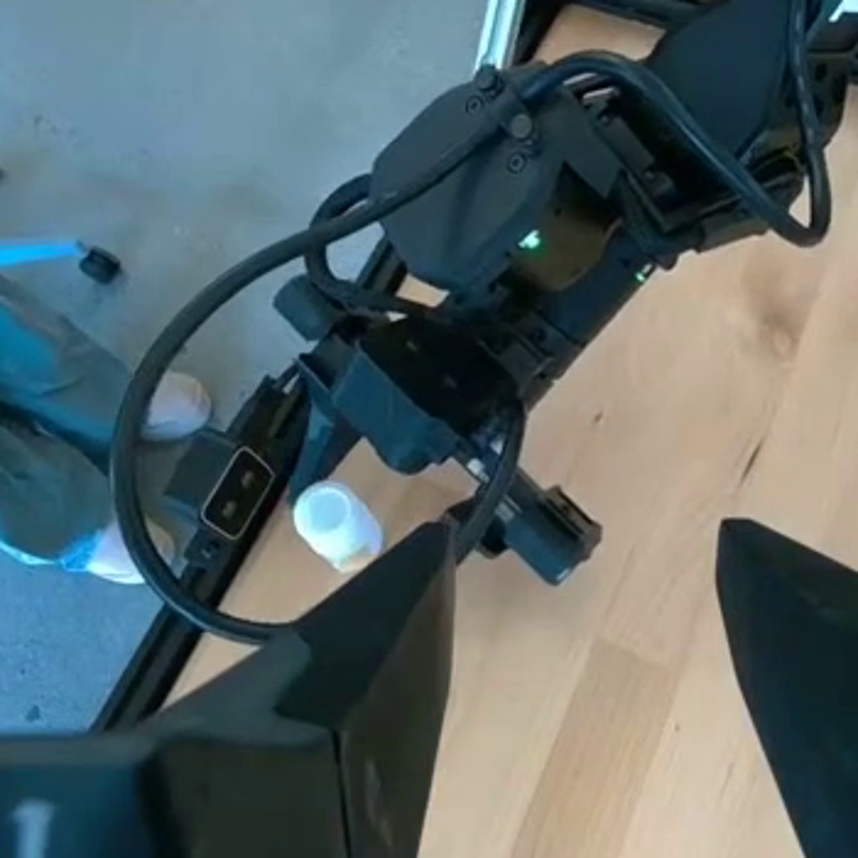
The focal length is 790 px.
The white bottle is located 29.3 centimeters from the end effector's fingertips.
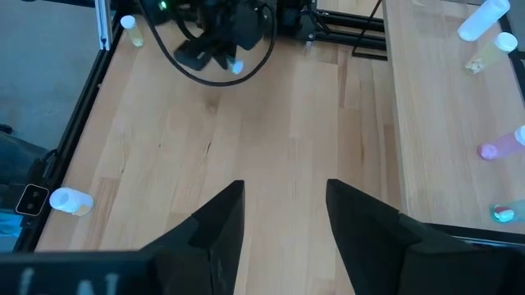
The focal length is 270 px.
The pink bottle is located 35.9 centimeters from the end effector's fingertips.
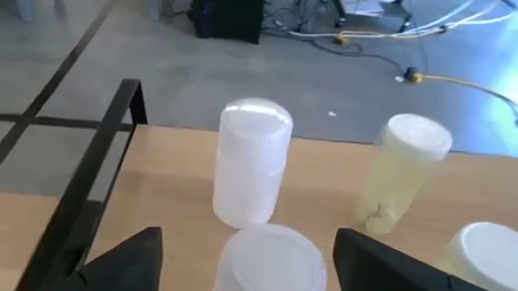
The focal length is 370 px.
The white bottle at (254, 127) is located 6.6 centimeters from the end effector's fingertips.
